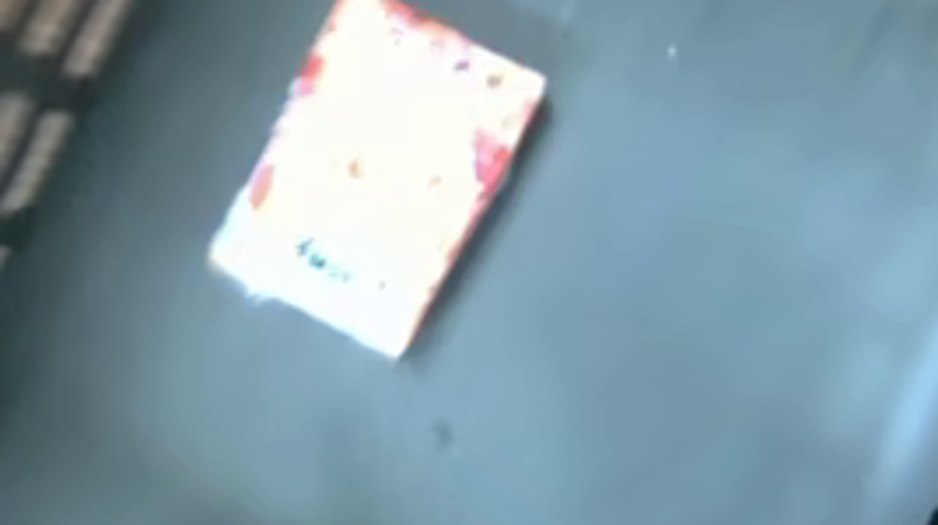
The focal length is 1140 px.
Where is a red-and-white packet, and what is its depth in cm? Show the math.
Location: (383, 166)
Endpoints: (309, 311), (451, 27)
Size in the image = √((451 - 309)² + (311 - 27)²) = 318 px
Actual size ≈ 7.0 cm
Depth = focal length · actual size / size in the image = 1140 · 7.0 / 318 = 25.1 cm
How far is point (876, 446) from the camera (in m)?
0.275
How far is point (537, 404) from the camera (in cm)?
28.3
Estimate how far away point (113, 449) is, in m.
0.291
